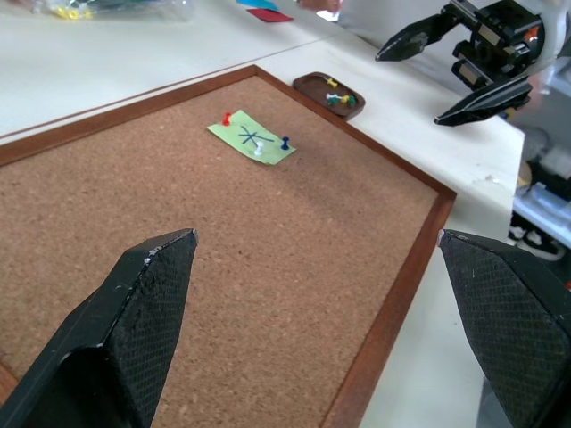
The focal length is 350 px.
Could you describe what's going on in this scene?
A wood-framed corkboard lies on a white table, with a green note marked with a dark star-like scribble and push pins on it. A small brown tray holding more pins sits just beyond the frame, and a plastic bag and colored paper are toward the back. Dark gripper fingers show at the lower edges, and another robotic gripper is visible at the upper right.
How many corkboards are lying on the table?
One corkboard.
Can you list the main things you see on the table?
A framed corkboard, a green paper note, push pins, a small brown tray, a clear plastic bag and some colored paper.
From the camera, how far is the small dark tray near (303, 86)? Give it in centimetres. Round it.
Depth: 45 centimetres.
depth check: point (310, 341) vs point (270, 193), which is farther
Point (270, 193) is more distant.
